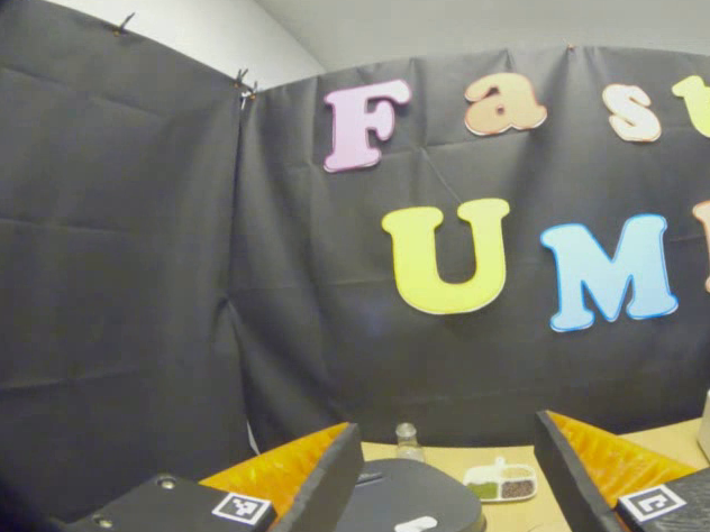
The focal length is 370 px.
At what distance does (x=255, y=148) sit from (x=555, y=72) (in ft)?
3.52

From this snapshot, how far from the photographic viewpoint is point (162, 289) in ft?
3.07

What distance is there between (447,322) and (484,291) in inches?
5.56

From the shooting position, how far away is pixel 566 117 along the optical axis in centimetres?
83.6

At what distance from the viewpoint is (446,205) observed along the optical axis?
970 mm

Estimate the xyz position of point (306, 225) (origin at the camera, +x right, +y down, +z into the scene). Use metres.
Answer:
(-0.159, -0.145, 1.136)

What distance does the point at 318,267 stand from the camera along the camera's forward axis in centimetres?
110.5

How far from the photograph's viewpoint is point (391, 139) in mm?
1056

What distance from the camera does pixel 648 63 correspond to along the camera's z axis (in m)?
0.71

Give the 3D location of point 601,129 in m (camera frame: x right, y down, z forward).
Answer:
(0.694, -0.461, 0.793)

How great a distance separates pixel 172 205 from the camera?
100.1 centimetres

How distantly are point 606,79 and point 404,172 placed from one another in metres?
0.75

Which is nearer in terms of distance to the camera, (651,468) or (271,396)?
(651,468)

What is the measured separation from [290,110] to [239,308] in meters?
0.80

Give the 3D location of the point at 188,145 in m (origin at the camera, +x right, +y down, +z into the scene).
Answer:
(-0.588, -0.438, 1.061)

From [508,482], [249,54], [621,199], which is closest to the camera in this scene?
[508,482]

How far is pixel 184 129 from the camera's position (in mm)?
1048

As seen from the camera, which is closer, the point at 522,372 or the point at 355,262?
the point at 522,372

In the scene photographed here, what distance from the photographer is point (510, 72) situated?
91.2 cm

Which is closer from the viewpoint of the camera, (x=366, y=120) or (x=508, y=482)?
(x=508, y=482)

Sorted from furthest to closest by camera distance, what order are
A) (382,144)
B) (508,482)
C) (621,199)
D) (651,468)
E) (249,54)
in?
(249,54) > (382,144) > (621,199) > (508,482) > (651,468)

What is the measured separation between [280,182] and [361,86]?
46.3cm

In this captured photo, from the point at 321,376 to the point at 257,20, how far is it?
2819mm
